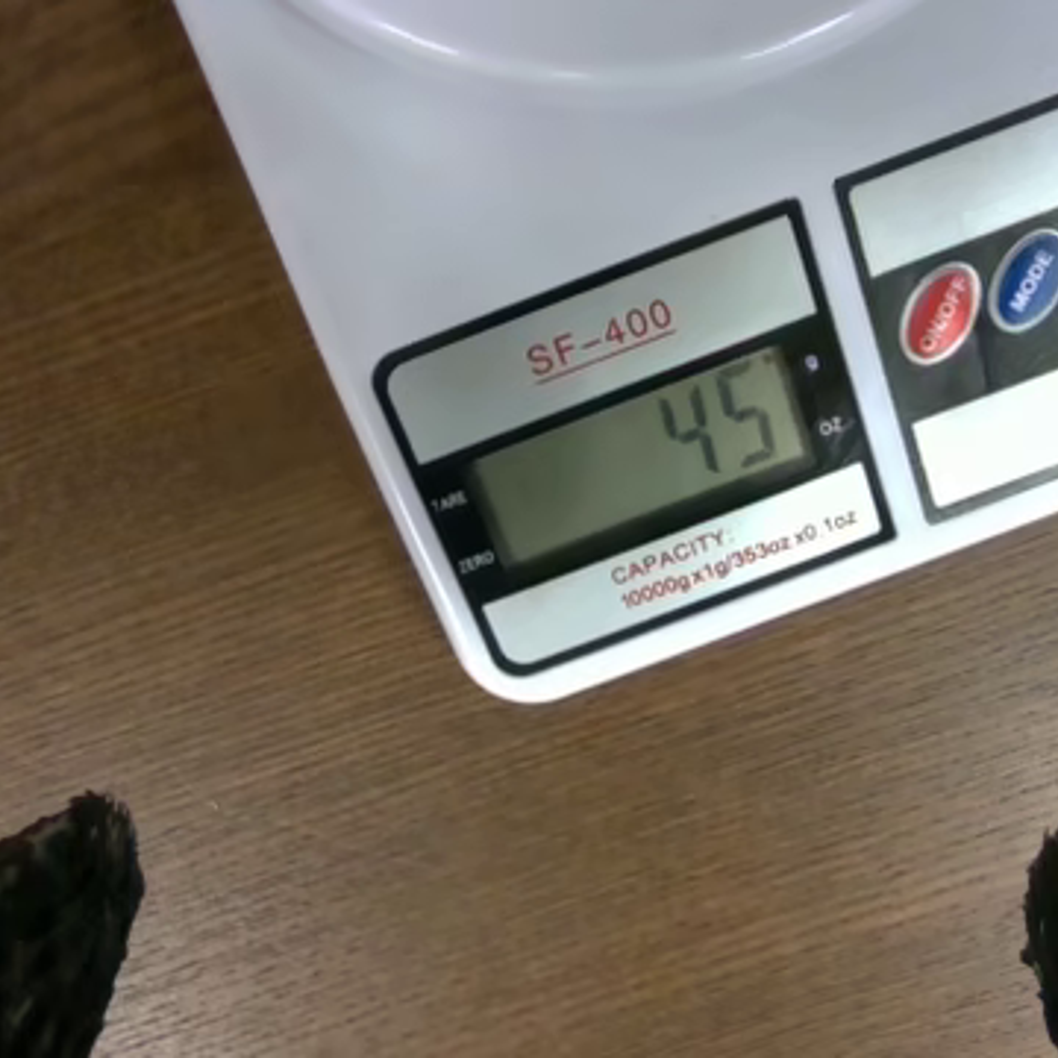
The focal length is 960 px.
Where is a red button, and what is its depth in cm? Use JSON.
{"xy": [947, 295], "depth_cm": 14.7}
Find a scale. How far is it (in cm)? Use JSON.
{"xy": [792, 280], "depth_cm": 14.5}
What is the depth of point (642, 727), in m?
0.177
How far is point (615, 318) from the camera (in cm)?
14.4
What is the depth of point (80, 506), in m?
0.169
